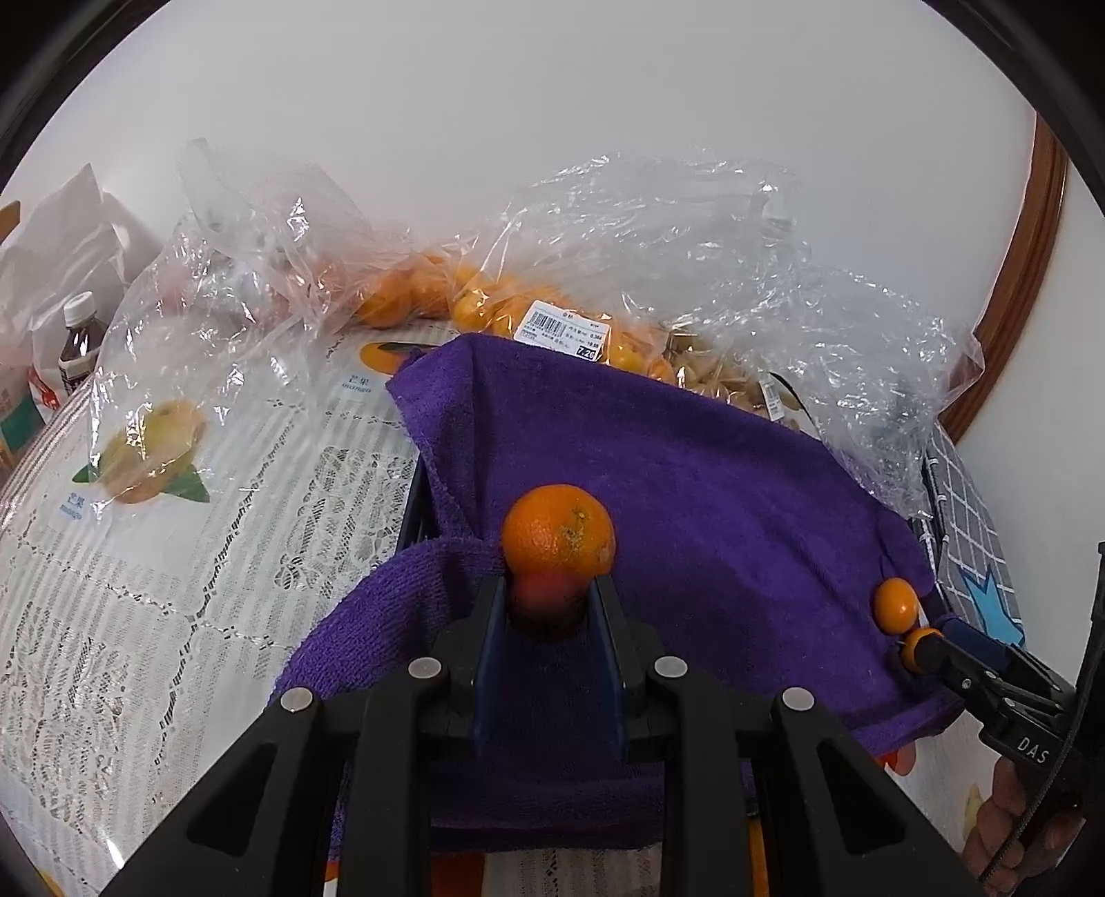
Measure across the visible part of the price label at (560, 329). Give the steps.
Actual size ≈ 6.1 cm
Edge pixels: (522, 319), (609, 342)
Apparent size = √((609 - 522)² + (342 - 319)²) = 90 px
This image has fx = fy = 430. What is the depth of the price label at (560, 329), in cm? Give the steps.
Depth = focal length × actual size / apparent size = 430 × 6.1 / 90 = 29.1 cm
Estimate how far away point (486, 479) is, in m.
0.186
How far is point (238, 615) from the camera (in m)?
0.112
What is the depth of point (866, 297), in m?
0.237
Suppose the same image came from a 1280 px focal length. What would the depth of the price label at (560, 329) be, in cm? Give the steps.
Depth = focal length × actual size / apparent size = 1280 × 6.1 / 90 = 86.8 cm
